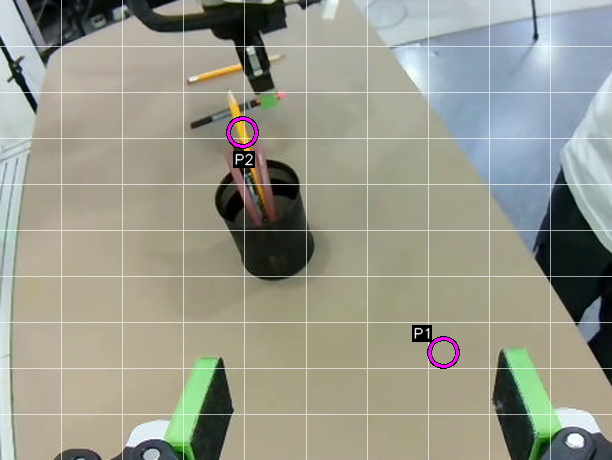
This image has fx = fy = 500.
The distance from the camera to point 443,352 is 46 centimetres.
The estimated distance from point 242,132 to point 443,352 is 28 centimetres.
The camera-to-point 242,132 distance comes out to 47 centimetres.
